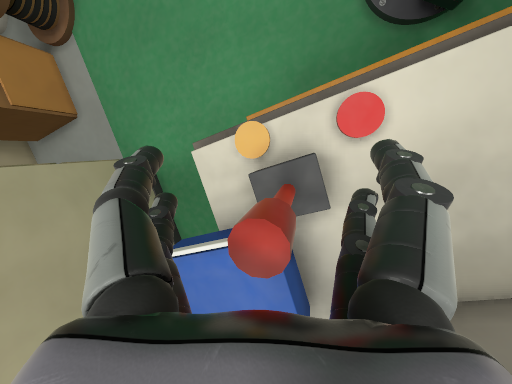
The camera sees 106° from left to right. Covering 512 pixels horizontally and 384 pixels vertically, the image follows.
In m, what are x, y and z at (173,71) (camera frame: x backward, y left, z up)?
(-1.214, 0.516, 0.754)

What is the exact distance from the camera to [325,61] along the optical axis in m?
0.991

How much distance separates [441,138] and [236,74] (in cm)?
111.2

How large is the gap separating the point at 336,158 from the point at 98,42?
1.828 meters

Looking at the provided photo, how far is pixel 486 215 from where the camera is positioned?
0.864 ft

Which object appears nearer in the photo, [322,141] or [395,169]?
[395,169]

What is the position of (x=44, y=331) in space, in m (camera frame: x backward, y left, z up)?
(-0.723, 0.788, -0.520)

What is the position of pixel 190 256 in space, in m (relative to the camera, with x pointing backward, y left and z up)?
(-0.298, 0.100, -0.099)

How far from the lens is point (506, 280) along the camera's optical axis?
0.273m

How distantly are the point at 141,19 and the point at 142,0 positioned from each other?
97 millimetres

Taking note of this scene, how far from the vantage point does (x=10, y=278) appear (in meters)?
0.682

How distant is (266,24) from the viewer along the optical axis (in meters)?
1.026

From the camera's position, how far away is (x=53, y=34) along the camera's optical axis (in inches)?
53.09

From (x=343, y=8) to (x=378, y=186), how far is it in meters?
1.102

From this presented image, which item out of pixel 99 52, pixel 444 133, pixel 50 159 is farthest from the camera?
pixel 50 159

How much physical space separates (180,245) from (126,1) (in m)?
1.660

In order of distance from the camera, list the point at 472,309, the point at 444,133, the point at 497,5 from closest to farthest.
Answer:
the point at 444,133, the point at 472,309, the point at 497,5

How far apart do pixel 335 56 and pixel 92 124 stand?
172.6 cm

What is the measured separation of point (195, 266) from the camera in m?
0.299

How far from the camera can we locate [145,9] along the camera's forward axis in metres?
1.177

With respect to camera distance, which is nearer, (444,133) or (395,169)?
(395,169)

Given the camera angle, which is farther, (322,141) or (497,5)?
(497,5)

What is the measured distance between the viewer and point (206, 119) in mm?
1223
